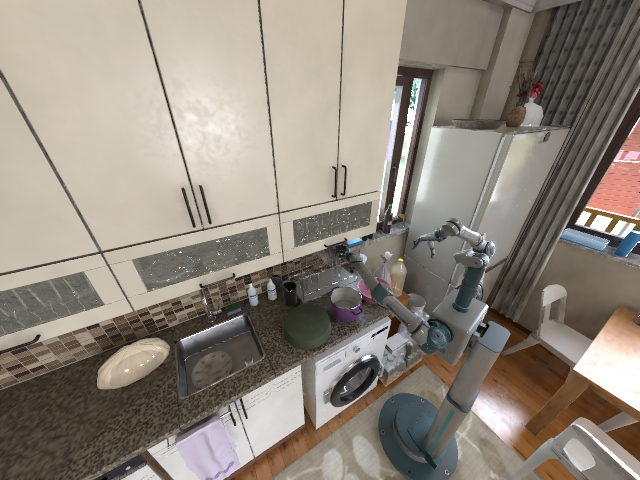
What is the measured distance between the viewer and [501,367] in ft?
7.111

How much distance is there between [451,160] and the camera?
5.594ft

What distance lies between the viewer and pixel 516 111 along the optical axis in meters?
1.678

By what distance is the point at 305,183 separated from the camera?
1.140m

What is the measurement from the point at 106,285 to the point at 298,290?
1.085 m

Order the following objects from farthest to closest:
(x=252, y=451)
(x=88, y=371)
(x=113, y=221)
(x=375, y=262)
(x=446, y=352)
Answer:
(x=375, y=262), (x=252, y=451), (x=88, y=371), (x=446, y=352), (x=113, y=221)

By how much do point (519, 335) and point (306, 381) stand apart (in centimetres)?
237.2

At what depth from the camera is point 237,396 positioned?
1.120 m

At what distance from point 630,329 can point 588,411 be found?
763 mm

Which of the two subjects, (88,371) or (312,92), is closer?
(312,92)

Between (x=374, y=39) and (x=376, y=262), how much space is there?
1750 millimetres

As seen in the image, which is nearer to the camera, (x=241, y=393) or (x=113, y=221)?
(x=113, y=221)

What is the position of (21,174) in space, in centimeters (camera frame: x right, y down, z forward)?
(-84.2, -18.5, 65.7)

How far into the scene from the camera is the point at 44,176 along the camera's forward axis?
681 mm

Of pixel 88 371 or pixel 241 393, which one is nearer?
pixel 241 393

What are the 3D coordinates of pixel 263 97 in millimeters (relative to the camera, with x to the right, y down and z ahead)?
(-215, -542, 886)

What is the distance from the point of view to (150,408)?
106.7 cm

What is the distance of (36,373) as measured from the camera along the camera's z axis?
1.188 metres

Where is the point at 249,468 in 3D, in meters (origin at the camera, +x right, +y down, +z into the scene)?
(-0.474, 1.536, 1.565)

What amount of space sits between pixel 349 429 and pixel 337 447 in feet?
0.472

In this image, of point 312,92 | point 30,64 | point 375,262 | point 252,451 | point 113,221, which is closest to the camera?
point 30,64

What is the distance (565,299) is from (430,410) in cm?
152.0

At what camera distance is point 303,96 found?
959 mm
